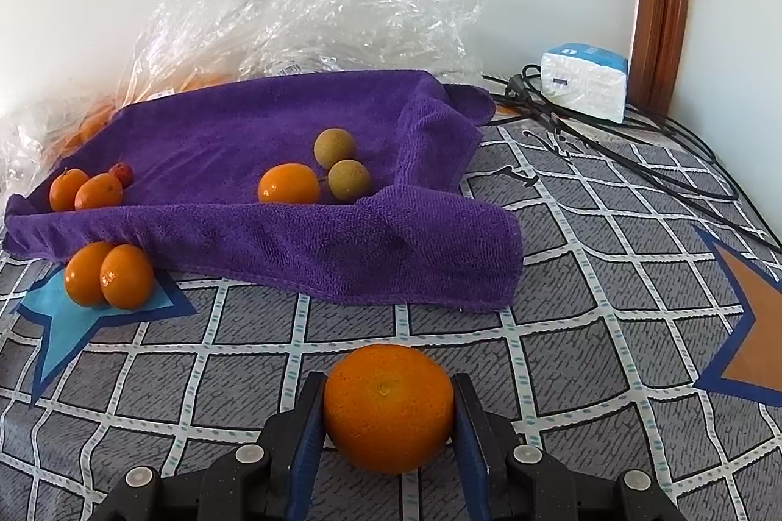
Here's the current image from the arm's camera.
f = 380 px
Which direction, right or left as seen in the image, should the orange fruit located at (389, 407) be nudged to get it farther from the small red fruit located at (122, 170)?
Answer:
right
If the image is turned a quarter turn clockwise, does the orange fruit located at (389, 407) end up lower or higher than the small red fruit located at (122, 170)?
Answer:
lower
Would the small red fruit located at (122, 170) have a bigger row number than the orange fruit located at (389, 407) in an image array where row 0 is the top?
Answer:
no
